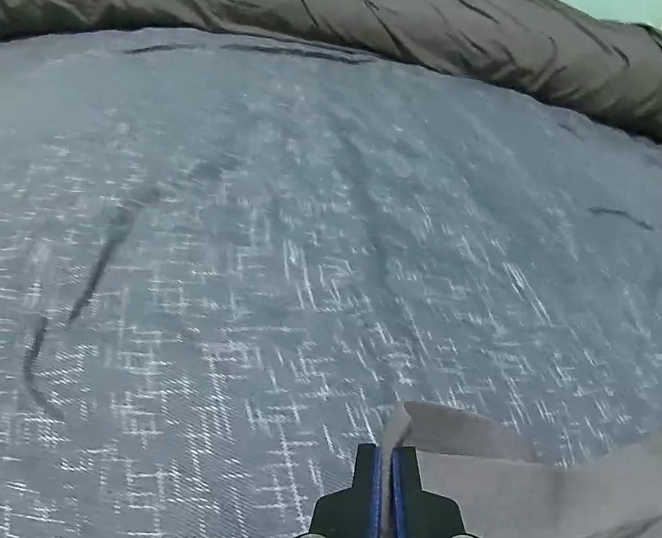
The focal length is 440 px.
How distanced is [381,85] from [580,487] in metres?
0.519

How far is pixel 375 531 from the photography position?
3.00 inches

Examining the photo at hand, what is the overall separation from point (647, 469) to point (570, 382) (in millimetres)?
62

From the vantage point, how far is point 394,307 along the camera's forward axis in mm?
208

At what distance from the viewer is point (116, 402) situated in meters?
0.139

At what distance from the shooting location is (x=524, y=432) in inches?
6.44

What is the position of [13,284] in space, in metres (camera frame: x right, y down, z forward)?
(-0.150, 0.000, 0.168)

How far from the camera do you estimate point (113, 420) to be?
0.437ft

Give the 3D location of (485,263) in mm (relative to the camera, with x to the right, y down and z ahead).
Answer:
(95, -5, 260)

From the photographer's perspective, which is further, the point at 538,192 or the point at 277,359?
the point at 538,192

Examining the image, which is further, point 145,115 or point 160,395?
point 145,115

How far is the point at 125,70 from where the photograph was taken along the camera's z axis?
1.363 ft

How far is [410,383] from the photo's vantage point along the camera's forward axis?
173mm

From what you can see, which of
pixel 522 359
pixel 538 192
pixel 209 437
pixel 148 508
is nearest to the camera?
pixel 148 508

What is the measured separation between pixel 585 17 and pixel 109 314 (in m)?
1.076

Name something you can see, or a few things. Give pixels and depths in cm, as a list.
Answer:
- dark duvet (310, 7): 60.1 cm
- bed (238, 252): 21.6 cm

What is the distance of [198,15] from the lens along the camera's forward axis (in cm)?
57.1

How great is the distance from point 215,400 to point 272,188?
15.8 cm
